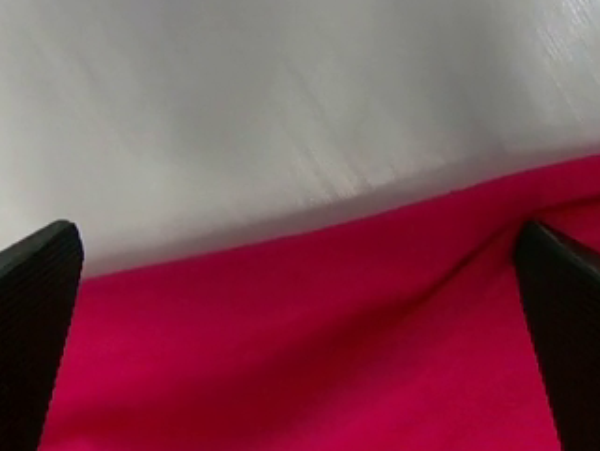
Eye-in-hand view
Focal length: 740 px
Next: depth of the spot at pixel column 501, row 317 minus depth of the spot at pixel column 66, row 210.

approximately -0.030 meters

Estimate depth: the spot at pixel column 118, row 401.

approximately 0.194 meters

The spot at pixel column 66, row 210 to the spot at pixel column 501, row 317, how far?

approximately 0.107 meters

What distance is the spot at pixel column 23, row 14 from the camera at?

approximately 0.159 meters

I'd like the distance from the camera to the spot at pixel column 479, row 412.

approximately 0.168 meters

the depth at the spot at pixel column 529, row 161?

approximately 0.144 meters

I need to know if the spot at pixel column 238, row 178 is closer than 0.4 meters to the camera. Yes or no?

yes

